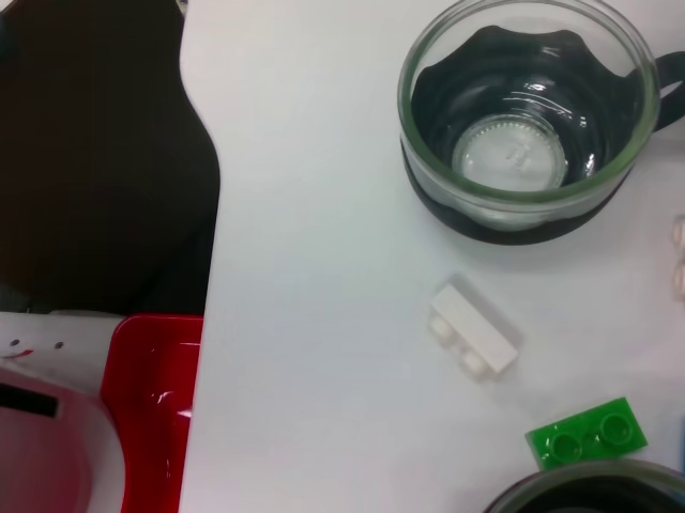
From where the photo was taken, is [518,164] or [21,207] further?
[21,207]

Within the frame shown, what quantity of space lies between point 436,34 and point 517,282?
0.283 ft

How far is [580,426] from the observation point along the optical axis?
19.7 cm

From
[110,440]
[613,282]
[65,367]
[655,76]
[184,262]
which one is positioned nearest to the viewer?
[655,76]

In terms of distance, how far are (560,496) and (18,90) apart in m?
0.619

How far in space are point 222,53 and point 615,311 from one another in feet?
0.596

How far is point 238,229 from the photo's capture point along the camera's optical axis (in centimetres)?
24.2

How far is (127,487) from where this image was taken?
66.8 centimetres

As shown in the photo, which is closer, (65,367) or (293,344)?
(293,344)

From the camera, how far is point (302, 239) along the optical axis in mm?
238

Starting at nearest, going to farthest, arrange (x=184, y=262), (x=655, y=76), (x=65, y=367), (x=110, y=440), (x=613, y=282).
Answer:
1. (x=655, y=76)
2. (x=613, y=282)
3. (x=110, y=440)
4. (x=65, y=367)
5. (x=184, y=262)

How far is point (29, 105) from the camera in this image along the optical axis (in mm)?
637

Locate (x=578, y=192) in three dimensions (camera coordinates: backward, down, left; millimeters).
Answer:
(-181, -19, -64)

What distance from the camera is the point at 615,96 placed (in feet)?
0.674

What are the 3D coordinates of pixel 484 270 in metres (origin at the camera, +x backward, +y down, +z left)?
(-0.225, 0.004, -0.047)

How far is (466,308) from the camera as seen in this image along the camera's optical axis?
0.718 ft

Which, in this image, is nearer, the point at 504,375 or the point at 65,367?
the point at 504,375

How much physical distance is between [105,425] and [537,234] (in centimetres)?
60.0

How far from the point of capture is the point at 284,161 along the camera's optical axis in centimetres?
24.9

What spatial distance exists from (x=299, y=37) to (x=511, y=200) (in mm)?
130

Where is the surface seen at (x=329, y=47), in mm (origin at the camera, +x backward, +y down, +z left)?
(-264, -86, 8)

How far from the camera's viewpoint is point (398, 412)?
0.213 meters

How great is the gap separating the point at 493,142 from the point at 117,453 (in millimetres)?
592
